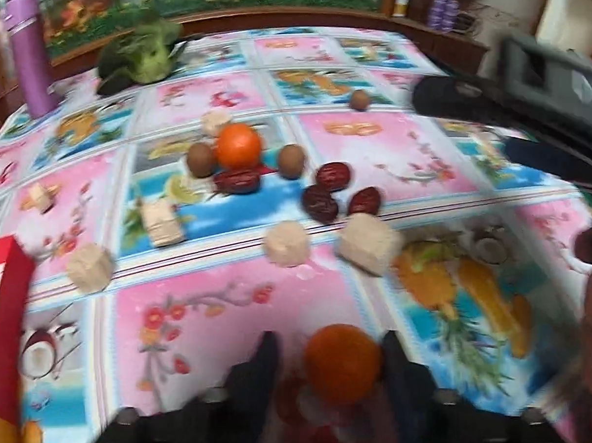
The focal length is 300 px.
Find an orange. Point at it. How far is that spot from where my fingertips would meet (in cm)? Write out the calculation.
Where the fingertips would meet: pixel (327, 343), depth ≈ 13.1 cm
Orange: pixel (340, 356), depth ≈ 10.5 cm
Ahead = object depth - fingertip depth = 10.5 - 13.1 = -2.6 cm
Right of the fingertips ≈ 0.5 cm
Down from the fingertips ≈ -0.2 cm
Total distance = √(ahead² + right² + down²) = √((-2.6)² + 0.5² + (-0.2)²) = 2.7 cm
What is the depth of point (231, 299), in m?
0.140
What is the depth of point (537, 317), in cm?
15.5
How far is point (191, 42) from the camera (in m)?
0.377
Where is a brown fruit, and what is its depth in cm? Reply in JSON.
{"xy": [291, 159], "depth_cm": 18.3}
